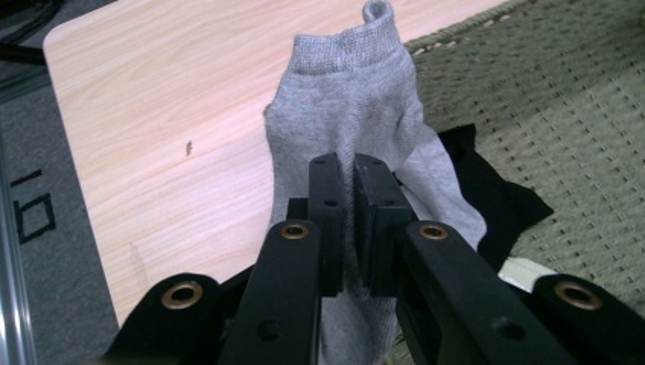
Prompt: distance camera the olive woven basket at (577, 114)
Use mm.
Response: Somewhere near 307mm.

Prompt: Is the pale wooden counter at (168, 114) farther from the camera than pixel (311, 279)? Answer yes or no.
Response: yes

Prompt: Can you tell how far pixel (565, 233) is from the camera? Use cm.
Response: Estimated at 27.6cm.

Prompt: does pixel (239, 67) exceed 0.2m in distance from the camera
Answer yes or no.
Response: yes

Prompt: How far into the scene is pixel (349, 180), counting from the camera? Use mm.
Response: Estimated at 115mm.

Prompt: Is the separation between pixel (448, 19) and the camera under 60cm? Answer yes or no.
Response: yes

